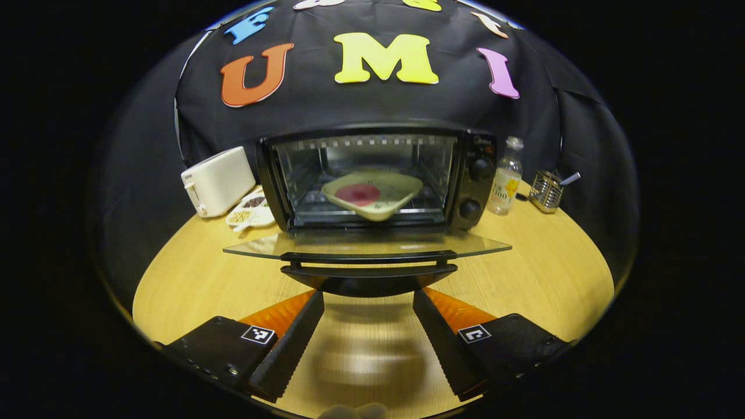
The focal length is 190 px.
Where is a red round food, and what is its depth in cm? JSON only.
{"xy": [361, 194], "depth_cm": 29.1}
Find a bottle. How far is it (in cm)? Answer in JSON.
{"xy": [508, 176], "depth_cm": 27.5}
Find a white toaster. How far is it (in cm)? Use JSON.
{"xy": [218, 179], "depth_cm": 32.6}
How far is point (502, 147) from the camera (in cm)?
55.2
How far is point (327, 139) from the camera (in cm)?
19.3
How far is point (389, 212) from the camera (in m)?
0.256
